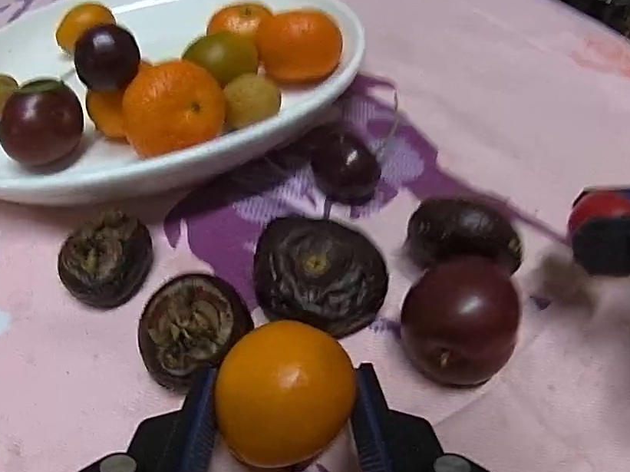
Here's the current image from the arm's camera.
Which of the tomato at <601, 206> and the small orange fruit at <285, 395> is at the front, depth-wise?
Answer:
Looks like the small orange fruit.
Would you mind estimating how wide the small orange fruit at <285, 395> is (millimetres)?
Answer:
34 millimetres
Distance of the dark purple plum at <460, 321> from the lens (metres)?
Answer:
Its depth is about 0.124 metres.
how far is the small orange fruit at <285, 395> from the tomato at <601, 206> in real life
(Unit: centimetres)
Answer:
The distance is about 11.7 centimetres.
